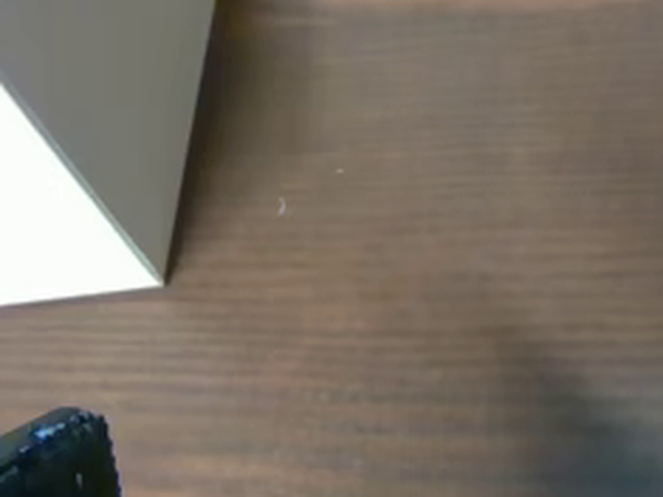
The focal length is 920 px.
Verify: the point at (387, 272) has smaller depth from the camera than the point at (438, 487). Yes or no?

No.

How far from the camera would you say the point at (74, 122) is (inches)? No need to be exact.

About 9 inches.

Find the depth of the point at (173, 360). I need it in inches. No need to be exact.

Close to 10 inches.

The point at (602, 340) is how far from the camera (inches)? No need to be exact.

It's roughly 9 inches from the lens.

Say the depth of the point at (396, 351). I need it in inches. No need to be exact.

The depth is 10 inches.

